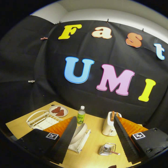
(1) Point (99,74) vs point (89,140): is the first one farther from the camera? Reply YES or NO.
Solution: YES
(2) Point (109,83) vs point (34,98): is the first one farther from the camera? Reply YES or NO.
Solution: NO
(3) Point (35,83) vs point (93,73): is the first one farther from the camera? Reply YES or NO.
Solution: YES
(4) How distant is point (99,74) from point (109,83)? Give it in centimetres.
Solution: 14.2
